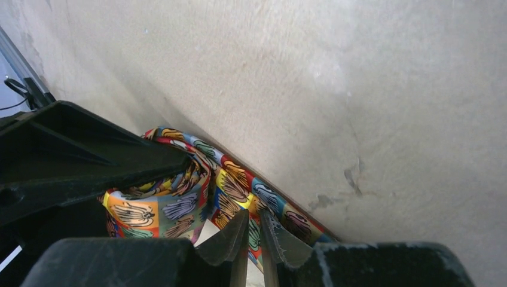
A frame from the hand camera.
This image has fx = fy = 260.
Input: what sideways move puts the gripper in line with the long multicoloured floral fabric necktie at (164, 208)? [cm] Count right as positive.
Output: -4.7
